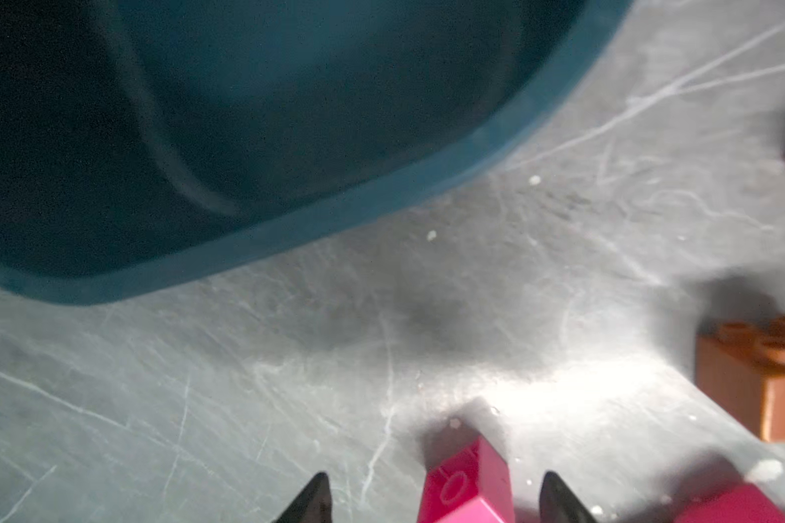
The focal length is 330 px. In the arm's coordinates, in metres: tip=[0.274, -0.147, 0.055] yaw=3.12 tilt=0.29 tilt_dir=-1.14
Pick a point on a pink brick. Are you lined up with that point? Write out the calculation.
Pink brick: pixel (465, 511)
Where the gripper would land: (457, 406)
Offset right in the image ≈ 0.006 m
Offset up in the image ≈ -0.018 m
Image right, in the arm's axes = (cos(yaw), sin(yaw)) = (cos(3.12), sin(3.12)) = (-1.000, 0.022)
Image up, in the arm's axes = (-sin(yaw), cos(yaw)) = (-0.022, -1.000)
Move = offset right * image right + offset up * image up = 0.006 * (-1.000, 0.022) + (-0.018) * (-0.022, -1.000) = (-0.006, 0.018) m
New position = tip + move = (0.274, -0.147) + (-0.006, 0.018) = (0.268, -0.129) m
Length of the move = sqrt((-0.006)^2 + 0.018^2) = 0.019 m
Lined up (within 0.02 m)? 0.019 < 0.02, so yes
